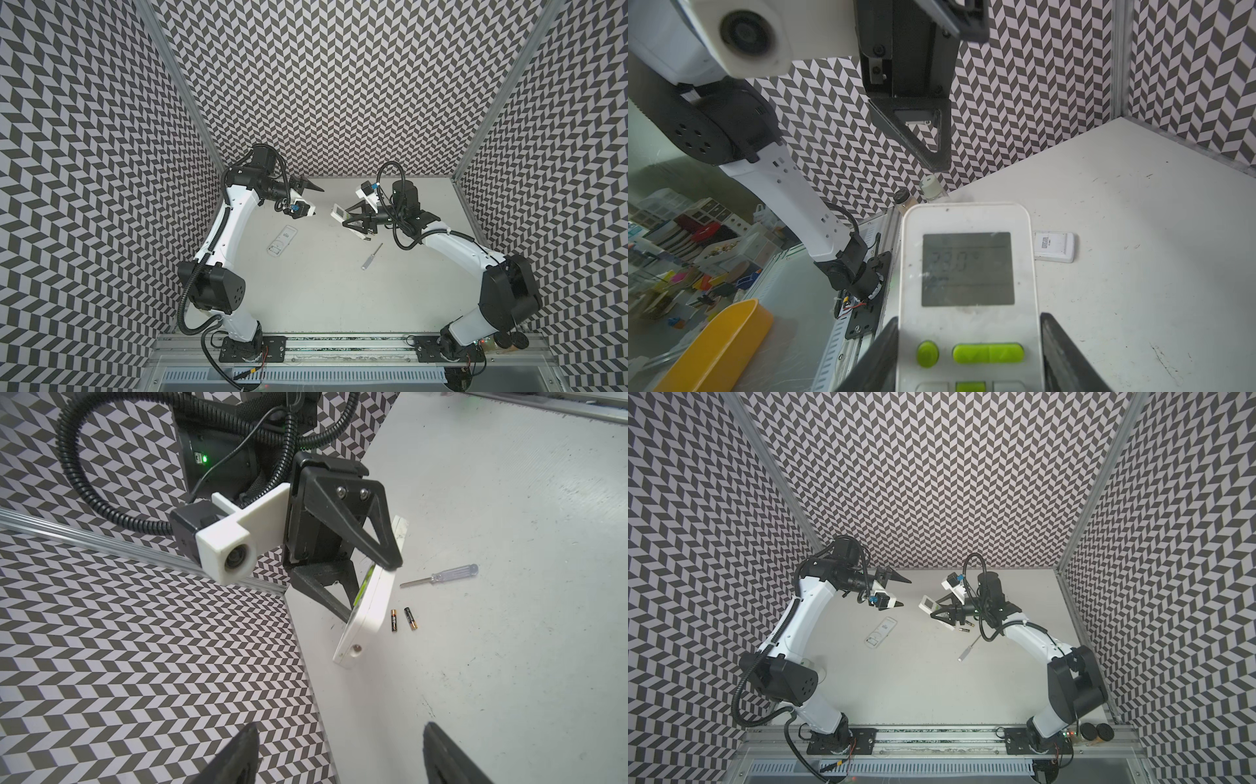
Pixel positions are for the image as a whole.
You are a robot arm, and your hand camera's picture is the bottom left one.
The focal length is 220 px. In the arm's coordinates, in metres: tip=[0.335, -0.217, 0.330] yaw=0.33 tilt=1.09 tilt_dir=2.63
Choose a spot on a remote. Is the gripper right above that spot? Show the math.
Remote: at (371, 609)
Going straight down, the gripper lands at: (525, 685)
Error right in the picture: about -0.001 m
Error up in the picture: about 0.054 m
Picture right, in the arm's axes = (cos(yaw), sin(yaw)) = (cos(0.33), sin(0.33)) = (0.946, 0.324)
Picture up, in the arm's axes = (-sin(yaw), cos(yaw)) = (-0.324, 0.946)
Move = error right * picture right + error up * picture up = -0.001 * (0.946, 0.324) + 0.054 * (-0.324, 0.946) = (-0.018, 0.051) m
Target = tip + move = (0.335, -0.217) + (-0.018, 0.051) = (0.317, -0.166) m
Distance to move = sqrt((-0.018)^2 + 0.051^2) = 0.054 m
Lined up (within 0.02 m)? 0.054 >= 0.02, so no
